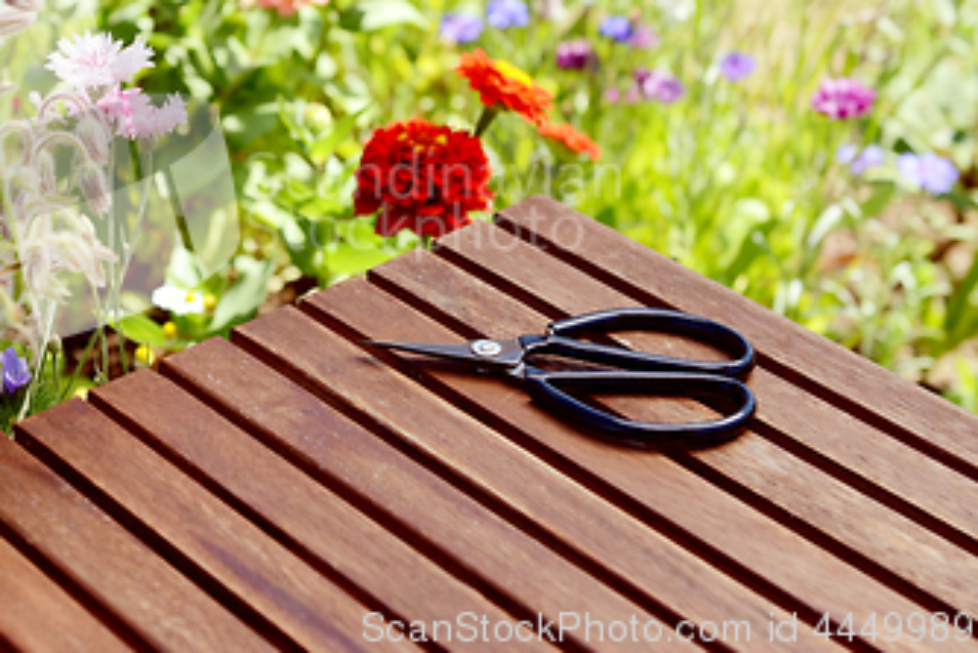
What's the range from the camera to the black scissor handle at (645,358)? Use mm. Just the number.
825
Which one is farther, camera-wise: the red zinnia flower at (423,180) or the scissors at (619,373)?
red zinnia flower
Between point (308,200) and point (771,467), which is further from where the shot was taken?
point (308,200)
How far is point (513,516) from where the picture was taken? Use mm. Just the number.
758
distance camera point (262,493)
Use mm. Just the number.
762
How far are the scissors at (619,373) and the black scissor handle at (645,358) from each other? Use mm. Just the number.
17
